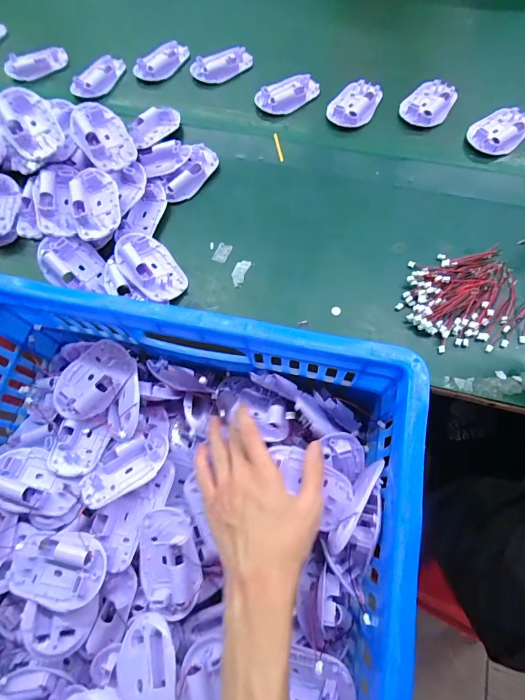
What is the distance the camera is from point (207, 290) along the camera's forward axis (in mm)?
446

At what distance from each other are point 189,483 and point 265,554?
0.388ft

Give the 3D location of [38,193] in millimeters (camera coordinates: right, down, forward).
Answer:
(-262, -183, 434)

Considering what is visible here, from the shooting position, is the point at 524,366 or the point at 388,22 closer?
the point at 524,366

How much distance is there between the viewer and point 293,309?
17.08 inches

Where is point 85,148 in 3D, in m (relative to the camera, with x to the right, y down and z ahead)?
(-0.211, -0.239, 0.442)

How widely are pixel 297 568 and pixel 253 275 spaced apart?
307 millimetres

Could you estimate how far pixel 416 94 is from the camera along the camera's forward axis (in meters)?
0.53

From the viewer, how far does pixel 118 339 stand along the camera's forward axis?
450 mm

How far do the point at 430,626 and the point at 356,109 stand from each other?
1128 mm

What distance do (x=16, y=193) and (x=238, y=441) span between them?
0.43 meters

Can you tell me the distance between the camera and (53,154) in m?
0.42

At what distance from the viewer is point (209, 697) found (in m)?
0.30

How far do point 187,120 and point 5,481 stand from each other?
0.50m

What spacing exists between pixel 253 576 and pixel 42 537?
0.766 feet

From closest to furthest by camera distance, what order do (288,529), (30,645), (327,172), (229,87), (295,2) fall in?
(288,529) < (30,645) < (327,172) < (229,87) < (295,2)

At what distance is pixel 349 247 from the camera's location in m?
0.45

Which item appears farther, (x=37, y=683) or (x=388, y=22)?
(x=388, y=22)

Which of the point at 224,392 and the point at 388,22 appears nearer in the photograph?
the point at 224,392

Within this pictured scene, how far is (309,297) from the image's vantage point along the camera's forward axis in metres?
0.43

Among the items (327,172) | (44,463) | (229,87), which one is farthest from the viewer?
(229,87)

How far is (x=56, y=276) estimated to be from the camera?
42.4 centimetres

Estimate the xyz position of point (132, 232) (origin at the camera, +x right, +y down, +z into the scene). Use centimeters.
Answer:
(-16.1, -14.6, 46.1)
